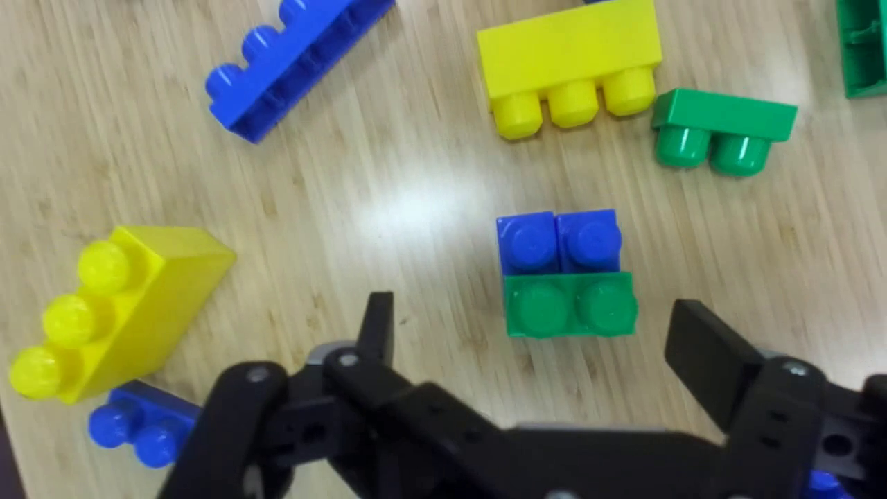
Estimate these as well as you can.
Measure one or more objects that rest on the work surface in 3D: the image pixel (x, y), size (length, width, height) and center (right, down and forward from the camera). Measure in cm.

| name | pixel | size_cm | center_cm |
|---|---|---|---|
| yellow toy brick | [141, 289] | [9.5, 3.3, 9.7] | [-17.4, 3.3, 29.5] |
| green toy brick | [739, 132] | [6.7, 3.9, 3.3] | [15.0, -6.3, 28.7] |

